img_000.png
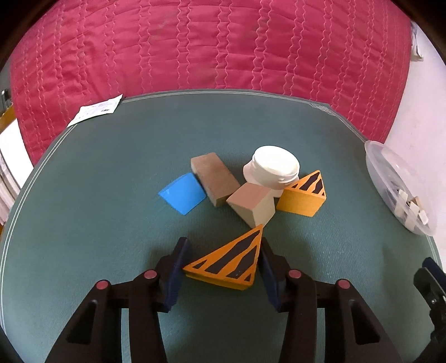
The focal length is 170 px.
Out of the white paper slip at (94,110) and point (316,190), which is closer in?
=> Point (316,190), I think.
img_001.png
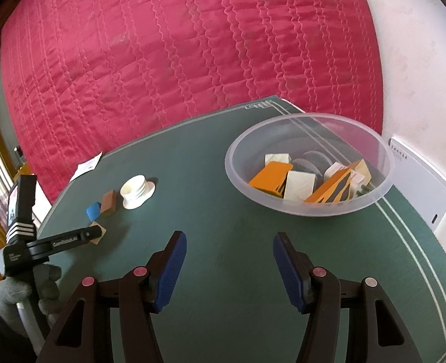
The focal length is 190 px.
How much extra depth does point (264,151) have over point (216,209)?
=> Roughly 60 millimeters farther from the camera.
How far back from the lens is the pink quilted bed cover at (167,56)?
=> It's roughly 453 millimeters from the lens.
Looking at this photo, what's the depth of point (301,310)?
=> About 58 millimeters from the camera.
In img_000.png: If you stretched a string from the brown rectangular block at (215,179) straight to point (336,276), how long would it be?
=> It's about 144 millimeters.
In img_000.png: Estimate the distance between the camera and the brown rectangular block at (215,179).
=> It's roughly 158 millimeters from the lens.
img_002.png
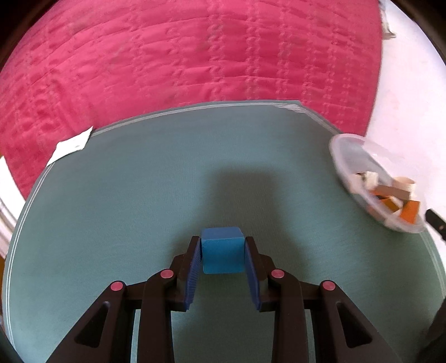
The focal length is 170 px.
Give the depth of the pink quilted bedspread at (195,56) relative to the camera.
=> 325 millimeters from the camera.
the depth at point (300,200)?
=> It's about 188 millimeters away.
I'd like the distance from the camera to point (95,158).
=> It's about 260 millimeters away.
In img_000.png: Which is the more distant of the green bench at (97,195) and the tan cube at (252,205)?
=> That's the green bench.
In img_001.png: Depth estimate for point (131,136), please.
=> I'd estimate 581 millimeters.
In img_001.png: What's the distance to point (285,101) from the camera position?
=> About 480 millimeters from the camera.
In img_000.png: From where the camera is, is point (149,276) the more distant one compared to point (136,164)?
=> No
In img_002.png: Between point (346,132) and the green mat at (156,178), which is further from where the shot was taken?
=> Point (346,132), it's more distant.
